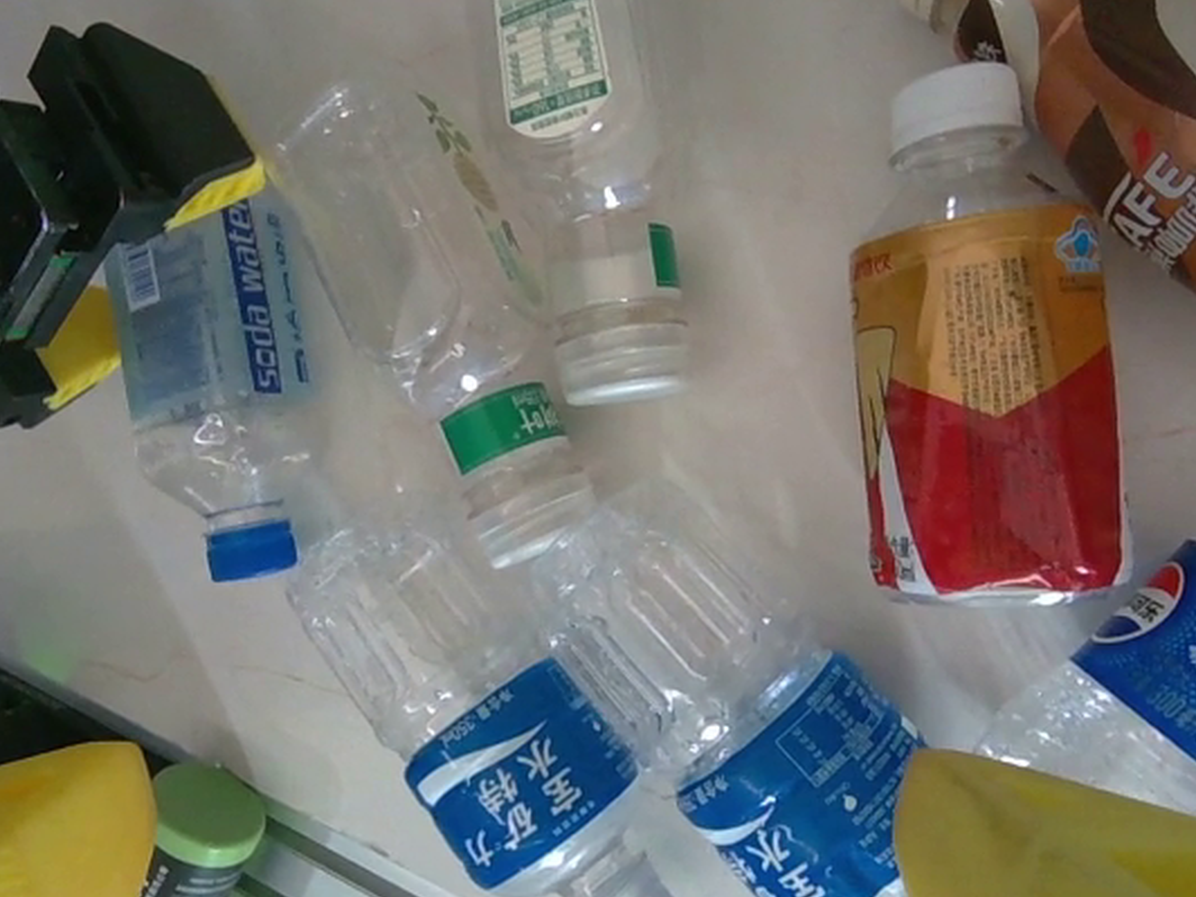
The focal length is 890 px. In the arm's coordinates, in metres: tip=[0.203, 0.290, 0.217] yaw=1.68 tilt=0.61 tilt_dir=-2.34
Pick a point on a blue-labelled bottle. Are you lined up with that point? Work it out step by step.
Blue-labelled bottle: at (205, 295)
Spot straight below the gripper: (766, 589)
Gap right in the picture ≈ -0.183 m
Gap up in the picture ≈ 0.092 m
Picture right, in the arm's axes = (cos(yaw), sin(yaw)) = (cos(1.68), sin(1.68)) = (-0.109, 0.994)
Picture up, in the arm's axes = (-sin(yaw), cos(yaw)) = (-0.994, -0.109)
Move = gap right × picture right + gap up × picture up = -0.183 × (-0.109, 0.994) + 0.092 × (-0.994, -0.109) = (-0.072, -0.192) m
Goal = tip + move = (0.203, 0.290) + (-0.072, -0.192) = (0.131, 0.098) m
Length of the move = √((-0.072)² + (-0.192)²) = 0.205 m
Lined up (within 0.02 m)? 0.205 ≥ 0.02, so no
